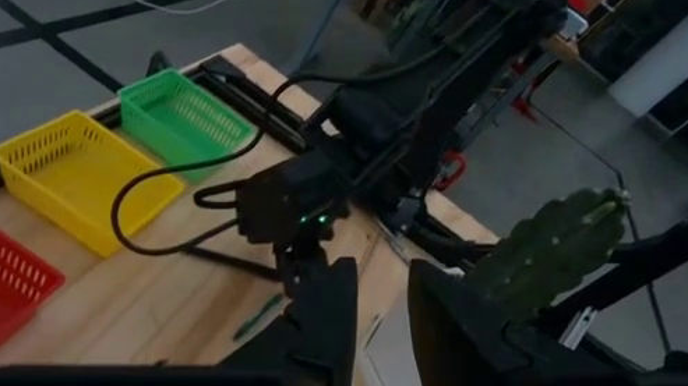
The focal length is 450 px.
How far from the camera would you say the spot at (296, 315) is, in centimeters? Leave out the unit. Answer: 7.4
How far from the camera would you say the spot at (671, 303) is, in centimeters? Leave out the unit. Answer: 323.7
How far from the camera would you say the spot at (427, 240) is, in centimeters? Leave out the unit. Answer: 76.5
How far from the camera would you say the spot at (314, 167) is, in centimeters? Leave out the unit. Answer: 38.9
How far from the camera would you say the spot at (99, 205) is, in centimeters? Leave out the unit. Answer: 51.4
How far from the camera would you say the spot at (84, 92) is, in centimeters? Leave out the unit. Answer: 170.8
